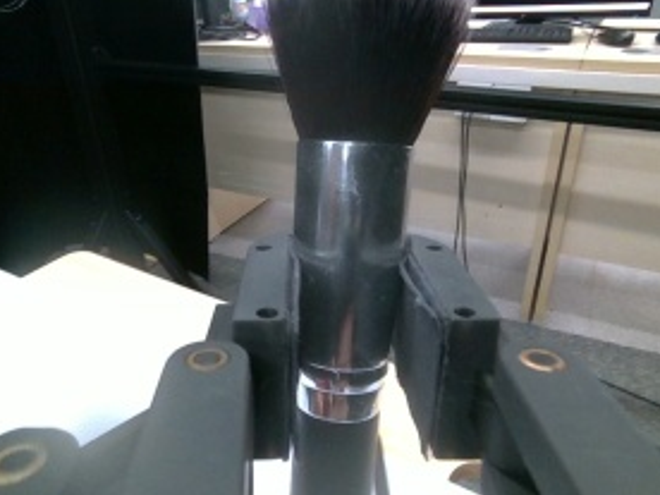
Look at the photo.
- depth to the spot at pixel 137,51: 51.6 inches
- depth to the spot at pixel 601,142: 48.6 inches
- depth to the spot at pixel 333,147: 3.5 inches
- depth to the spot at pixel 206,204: 55.8 inches
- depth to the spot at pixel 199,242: 59.0 inches
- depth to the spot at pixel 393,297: 3.8 inches
